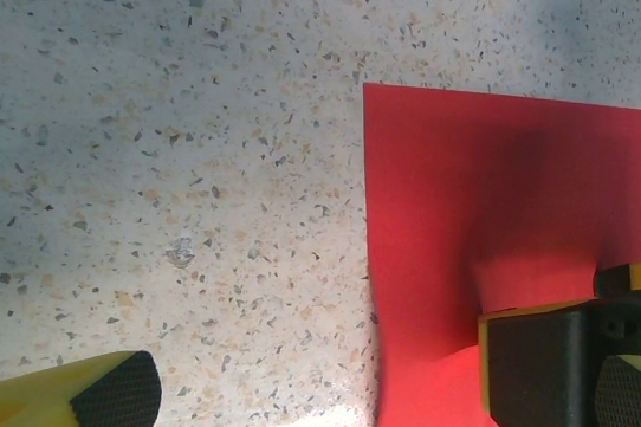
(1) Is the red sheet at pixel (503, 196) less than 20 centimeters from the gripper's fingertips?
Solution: yes
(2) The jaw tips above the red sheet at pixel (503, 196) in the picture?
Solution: no
